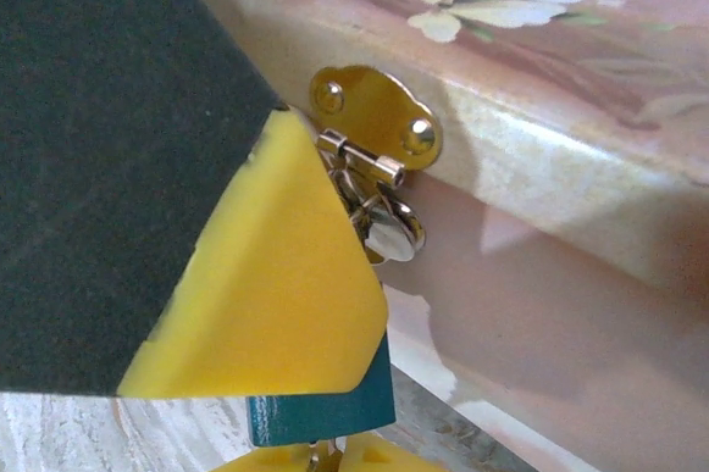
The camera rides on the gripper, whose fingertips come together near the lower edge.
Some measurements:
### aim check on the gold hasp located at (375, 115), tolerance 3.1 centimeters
No

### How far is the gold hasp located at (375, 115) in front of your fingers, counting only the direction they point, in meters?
About 0.008 meters

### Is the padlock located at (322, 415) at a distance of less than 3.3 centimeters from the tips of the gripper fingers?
Yes

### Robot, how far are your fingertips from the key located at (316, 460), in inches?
About 0.6 inches

